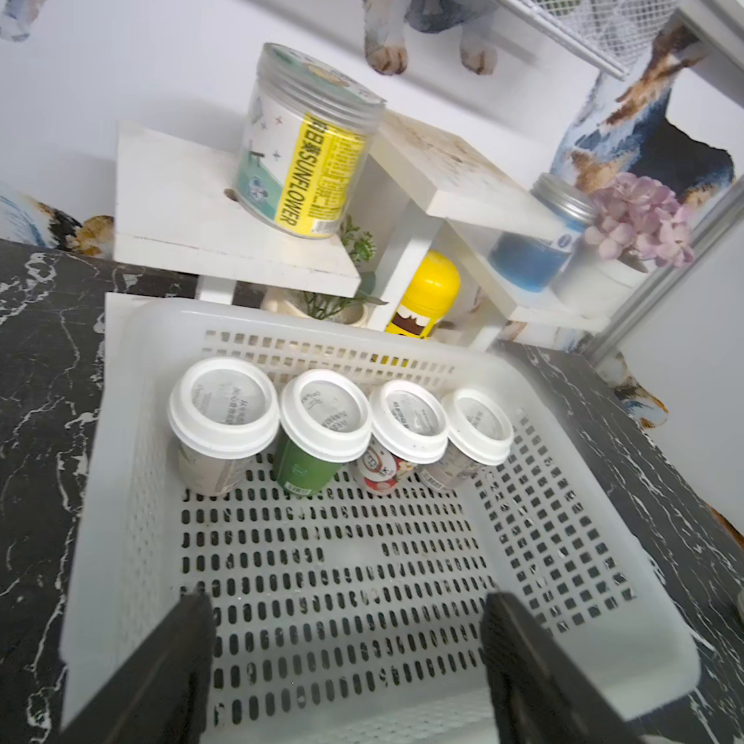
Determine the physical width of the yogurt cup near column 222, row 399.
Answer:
6.3 centimetres
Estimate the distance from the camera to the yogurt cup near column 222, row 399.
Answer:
28.8 centimetres
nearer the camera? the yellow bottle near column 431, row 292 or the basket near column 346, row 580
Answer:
The basket
